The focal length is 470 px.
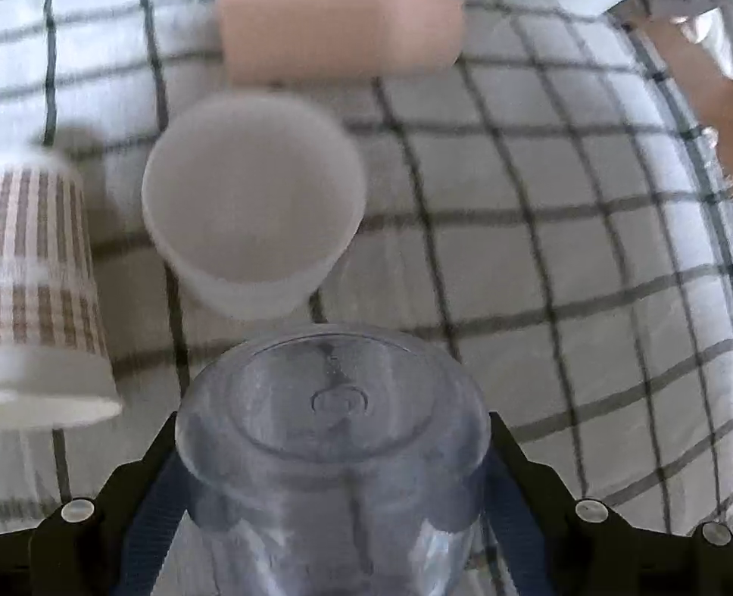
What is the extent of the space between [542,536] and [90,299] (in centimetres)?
15.2

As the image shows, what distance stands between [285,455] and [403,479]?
0.073 ft

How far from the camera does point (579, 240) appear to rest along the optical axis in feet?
0.793

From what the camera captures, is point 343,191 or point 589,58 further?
point 589,58

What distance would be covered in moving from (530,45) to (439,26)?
13.0 centimetres

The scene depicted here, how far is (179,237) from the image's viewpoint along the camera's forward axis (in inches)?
5.00

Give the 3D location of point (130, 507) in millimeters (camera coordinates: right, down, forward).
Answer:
(-43, 39, 71)

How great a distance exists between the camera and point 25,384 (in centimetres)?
10.4

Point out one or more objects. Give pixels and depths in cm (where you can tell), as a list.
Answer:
- white cup [257,207]: 13.6 cm
- pink cup [340,14]: 17.7 cm
- clear plastic cup [332,498]
- patterned paper cup [18,294]: 11.3 cm

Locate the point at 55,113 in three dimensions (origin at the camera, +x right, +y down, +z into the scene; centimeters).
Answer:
(-15.8, -9.6, 18.7)

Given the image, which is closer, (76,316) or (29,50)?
(76,316)

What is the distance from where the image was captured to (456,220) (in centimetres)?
22.4

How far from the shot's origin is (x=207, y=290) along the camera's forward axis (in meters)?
0.142

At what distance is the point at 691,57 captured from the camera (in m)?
0.362

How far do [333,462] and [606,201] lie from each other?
0.249 meters

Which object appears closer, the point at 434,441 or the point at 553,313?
the point at 434,441

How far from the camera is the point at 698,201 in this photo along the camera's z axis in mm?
284

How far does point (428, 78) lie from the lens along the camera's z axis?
0.244 metres
